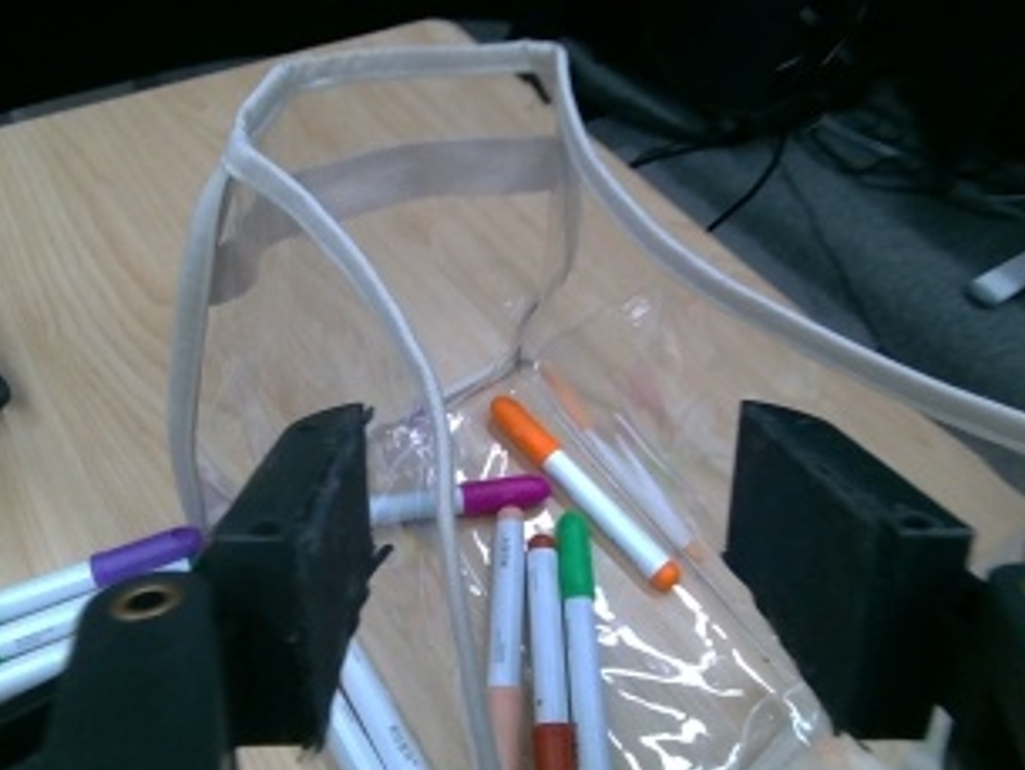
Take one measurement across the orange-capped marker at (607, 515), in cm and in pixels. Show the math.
Actual size: about 13.4 cm
Opposite edges: (494, 399), (675, 584)
Size in the image = sqrt((675 - 494)^2 + (584 - 399)^2) = 259 px
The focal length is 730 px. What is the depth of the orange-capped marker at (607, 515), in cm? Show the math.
Depth = focal length * actual size / size in the image = 730 * 13.4 / 259 = 37.8 cm
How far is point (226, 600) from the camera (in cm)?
6.9
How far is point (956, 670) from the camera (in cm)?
7.1
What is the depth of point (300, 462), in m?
0.084
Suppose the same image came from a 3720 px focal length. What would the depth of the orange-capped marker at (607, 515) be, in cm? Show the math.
Depth = focal length * actual size / size in the image = 3720 * 13.4 / 259 = 192.5 cm
